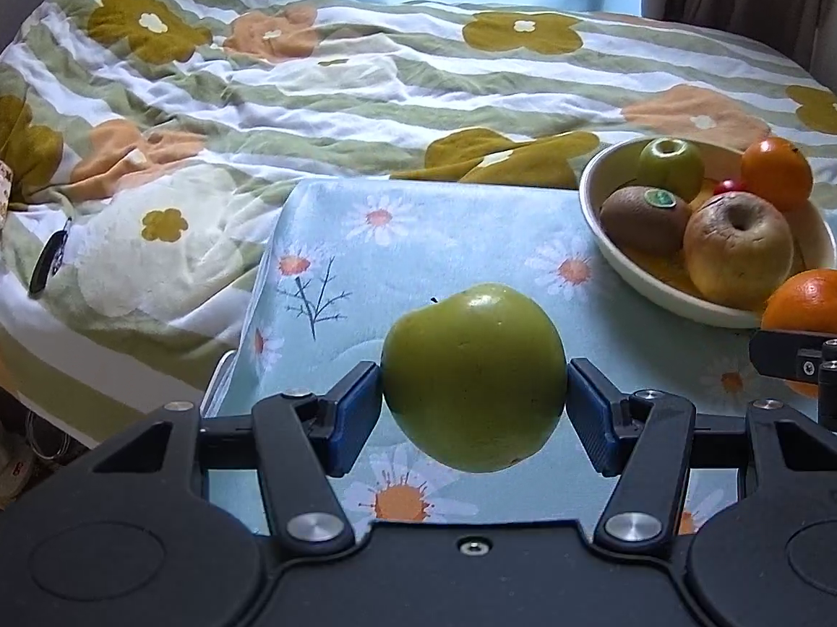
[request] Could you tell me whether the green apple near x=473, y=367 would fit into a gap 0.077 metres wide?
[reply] yes
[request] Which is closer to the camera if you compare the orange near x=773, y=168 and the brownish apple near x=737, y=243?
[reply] the brownish apple
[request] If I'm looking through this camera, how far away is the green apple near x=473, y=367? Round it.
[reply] about 0.13 metres
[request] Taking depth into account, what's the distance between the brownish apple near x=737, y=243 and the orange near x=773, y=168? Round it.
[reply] about 0.10 metres
